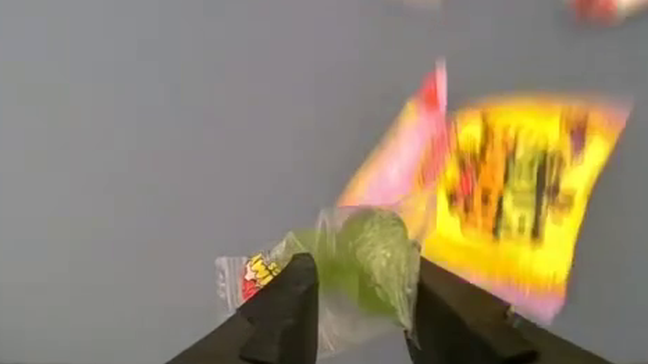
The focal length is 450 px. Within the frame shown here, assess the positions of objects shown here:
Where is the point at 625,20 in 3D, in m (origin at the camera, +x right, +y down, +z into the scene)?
(0.107, -0.057, 0.163)

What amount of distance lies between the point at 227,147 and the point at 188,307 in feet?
0.215

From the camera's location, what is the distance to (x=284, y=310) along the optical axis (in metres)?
0.074

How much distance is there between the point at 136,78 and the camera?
20.2 cm

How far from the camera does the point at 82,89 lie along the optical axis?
0.681 feet

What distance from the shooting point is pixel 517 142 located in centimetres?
14.7

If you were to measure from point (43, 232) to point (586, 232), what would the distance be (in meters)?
0.216

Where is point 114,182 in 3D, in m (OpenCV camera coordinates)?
(-0.090, 0.000, 0.193)

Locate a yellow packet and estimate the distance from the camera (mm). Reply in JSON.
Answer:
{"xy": [517, 193], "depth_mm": 143}

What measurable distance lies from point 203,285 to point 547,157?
0.131 m

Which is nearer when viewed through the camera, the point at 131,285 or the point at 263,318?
the point at 263,318

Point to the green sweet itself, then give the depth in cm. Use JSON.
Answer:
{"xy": [371, 259], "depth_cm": 10.0}

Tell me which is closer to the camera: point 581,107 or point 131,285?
point 581,107

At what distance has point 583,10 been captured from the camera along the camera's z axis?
0.546 ft

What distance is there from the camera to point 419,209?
14.5 centimetres

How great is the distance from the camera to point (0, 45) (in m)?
0.225

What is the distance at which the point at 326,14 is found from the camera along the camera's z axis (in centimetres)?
18.9

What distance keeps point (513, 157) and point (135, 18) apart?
0.175 m

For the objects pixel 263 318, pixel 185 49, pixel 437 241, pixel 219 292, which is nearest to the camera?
pixel 263 318
